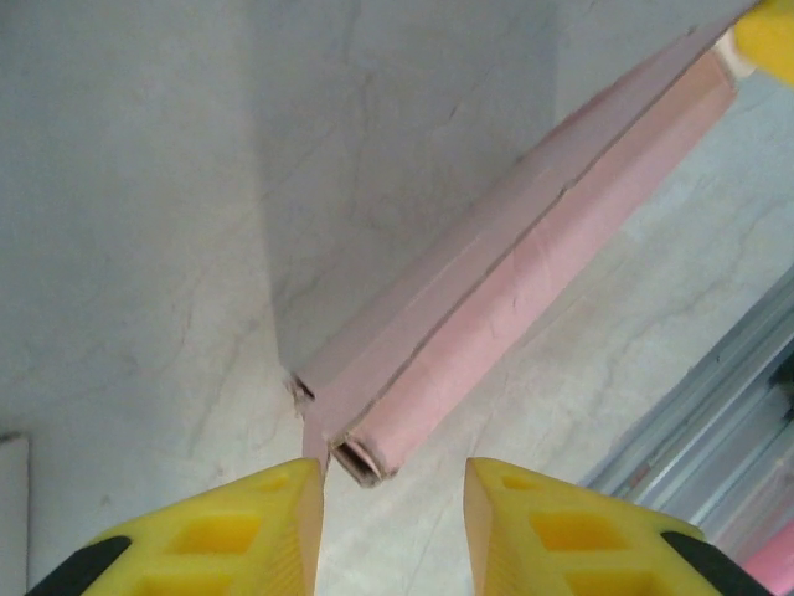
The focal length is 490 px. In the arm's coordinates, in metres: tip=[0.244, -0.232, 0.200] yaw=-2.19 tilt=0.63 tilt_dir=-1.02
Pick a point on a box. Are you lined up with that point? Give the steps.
Box: at (521, 260)
Going straight down, the gripper lands at: (355, 450)
Offset right in the image ≈ 0.054 m
Offset up in the image ≈ 0.054 m
Image right, in the arm's axes = (cos(yaw), sin(yaw)) = (cos(-2.19), sin(-2.19)) = (-0.580, -0.814)
Image up, in the arm's axes = (-sin(yaw), cos(yaw)) = (0.814, -0.580)
Move = offset right · image right + offset up · image up = 0.054 · (-0.580, -0.814) + 0.054 · (0.814, -0.580) = (0.013, -0.075) m
New position = tip + move = (0.244, -0.232) + (0.013, -0.075) = (0.257, -0.307) m
Length of the move = √(0.013² + (-0.075)²) = 0.076 m
Lined up (within 0.02 m)? 0.076 ≥ 0.02, so no
